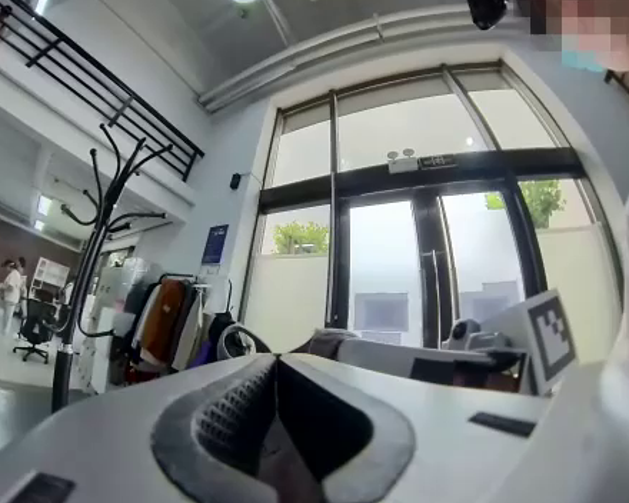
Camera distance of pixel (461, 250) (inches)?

Roughly 64.3 in from the viewpoint.

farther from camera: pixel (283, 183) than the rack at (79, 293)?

Yes

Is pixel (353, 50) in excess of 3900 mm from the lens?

No

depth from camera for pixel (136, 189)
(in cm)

Estimated at 188.9 cm.

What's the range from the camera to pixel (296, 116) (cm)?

Maybe 313.3 cm.

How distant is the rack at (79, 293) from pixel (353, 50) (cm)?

My estimate is 382.7 cm.

